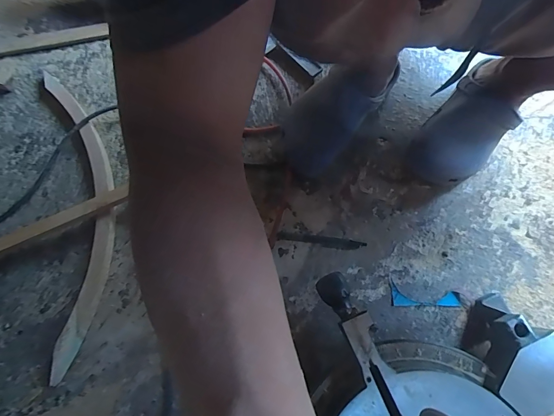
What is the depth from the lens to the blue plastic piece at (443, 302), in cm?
51.2
